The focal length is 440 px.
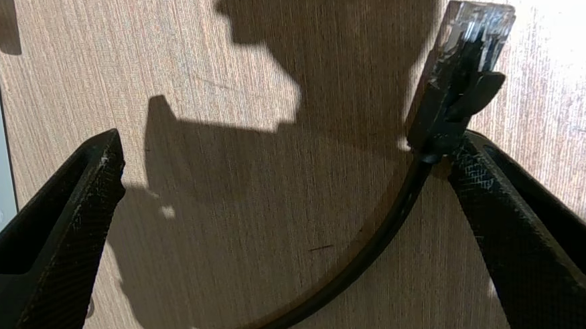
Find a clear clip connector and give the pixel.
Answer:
[473, 35]

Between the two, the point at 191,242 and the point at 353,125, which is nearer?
the point at 353,125

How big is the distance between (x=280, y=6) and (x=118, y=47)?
0.218 ft

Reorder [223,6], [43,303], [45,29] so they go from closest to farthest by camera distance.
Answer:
[43,303]
[223,6]
[45,29]

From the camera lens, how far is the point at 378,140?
13.6 cm

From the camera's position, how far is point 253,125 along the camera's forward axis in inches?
5.87

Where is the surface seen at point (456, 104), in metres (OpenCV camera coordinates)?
(0.041, -0.015, 0.115)

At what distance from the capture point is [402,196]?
137 millimetres

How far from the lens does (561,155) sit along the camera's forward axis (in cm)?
12.1

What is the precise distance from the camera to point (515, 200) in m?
0.094

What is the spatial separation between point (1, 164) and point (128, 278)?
0.273 feet

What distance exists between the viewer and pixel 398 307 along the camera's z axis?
15.7 cm

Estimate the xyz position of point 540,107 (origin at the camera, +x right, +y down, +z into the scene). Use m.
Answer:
(0.063, -0.015, 0.118)

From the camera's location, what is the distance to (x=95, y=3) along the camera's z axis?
15.2cm

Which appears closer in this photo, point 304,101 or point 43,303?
point 43,303

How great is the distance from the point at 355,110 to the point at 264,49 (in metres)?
0.034

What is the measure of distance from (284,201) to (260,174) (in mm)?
13

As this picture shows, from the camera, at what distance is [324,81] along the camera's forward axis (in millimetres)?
135
